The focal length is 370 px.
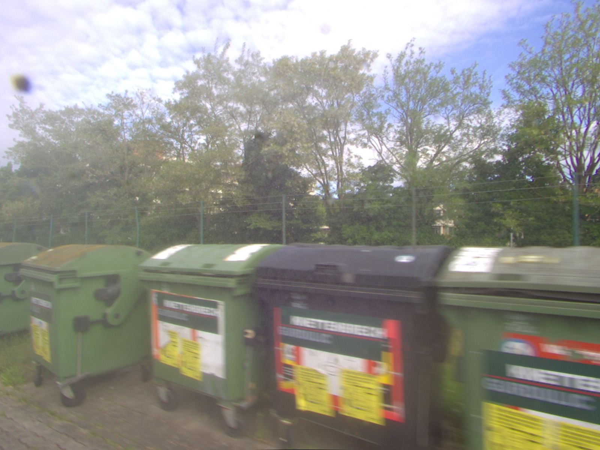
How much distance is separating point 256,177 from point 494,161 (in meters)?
14.6

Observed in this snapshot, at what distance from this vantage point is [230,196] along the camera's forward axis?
21598mm

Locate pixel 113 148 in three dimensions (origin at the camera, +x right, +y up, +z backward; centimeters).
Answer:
(-1555, 613, -3076)

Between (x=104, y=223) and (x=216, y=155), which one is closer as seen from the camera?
(x=216, y=155)

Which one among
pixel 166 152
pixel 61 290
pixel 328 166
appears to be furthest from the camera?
pixel 166 152

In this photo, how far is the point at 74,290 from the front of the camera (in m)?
3.32

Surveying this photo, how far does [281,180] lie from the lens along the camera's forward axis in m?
23.7

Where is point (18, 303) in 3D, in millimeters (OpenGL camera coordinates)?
(-3937, -1054, -5135)

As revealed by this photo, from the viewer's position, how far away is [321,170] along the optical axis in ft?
68.4

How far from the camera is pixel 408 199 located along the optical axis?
2153 cm

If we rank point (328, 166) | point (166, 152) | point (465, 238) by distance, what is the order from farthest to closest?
point (166, 152) > point (328, 166) > point (465, 238)

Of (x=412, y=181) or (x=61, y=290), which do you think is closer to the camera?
(x=61, y=290)

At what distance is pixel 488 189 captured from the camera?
19.9 m

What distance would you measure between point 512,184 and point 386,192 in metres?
8.32

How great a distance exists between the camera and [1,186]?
1809 inches

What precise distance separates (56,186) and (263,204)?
1009 inches

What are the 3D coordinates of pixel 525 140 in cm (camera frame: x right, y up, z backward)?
(967, 347, -1583)

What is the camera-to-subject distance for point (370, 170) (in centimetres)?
2322

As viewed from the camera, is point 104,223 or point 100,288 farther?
point 104,223

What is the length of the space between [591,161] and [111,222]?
42.5 metres

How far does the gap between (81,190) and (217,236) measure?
18701 mm

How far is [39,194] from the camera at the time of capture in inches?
1659

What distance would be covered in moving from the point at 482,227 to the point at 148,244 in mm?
24060
